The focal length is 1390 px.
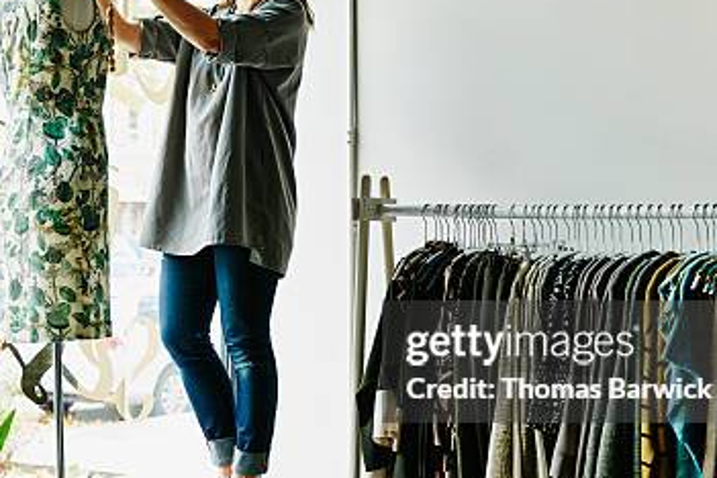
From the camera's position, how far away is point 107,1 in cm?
286

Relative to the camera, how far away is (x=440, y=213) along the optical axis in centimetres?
310

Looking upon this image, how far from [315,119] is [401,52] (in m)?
0.31

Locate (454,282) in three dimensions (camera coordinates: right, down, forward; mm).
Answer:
(202, 92, 2944)

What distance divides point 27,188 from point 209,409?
0.75m

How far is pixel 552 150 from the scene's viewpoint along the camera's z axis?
3.33m

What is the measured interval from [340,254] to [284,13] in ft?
2.91

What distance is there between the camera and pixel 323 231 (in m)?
3.69

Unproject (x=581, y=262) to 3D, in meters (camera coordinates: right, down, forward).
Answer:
(0.45, 0.05, 2.86)

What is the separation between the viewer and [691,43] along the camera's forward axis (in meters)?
3.16

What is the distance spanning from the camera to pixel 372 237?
357cm

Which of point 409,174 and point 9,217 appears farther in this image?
point 409,174

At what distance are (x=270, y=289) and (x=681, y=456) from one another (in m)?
0.95

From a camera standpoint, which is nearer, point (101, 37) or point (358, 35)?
point (101, 37)

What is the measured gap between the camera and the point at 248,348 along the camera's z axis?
2988 millimetres

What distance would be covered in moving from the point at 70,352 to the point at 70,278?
74 centimetres

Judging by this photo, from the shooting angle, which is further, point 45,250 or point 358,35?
point 358,35

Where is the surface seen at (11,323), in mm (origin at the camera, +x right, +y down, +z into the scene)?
(-645, 158, 2546)

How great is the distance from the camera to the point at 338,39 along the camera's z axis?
12.0ft

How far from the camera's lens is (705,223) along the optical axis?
3.11 m

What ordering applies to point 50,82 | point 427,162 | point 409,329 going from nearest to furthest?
point 50,82 → point 409,329 → point 427,162

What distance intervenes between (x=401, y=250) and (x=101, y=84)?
1.16 metres

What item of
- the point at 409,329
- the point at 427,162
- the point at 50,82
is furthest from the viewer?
the point at 427,162
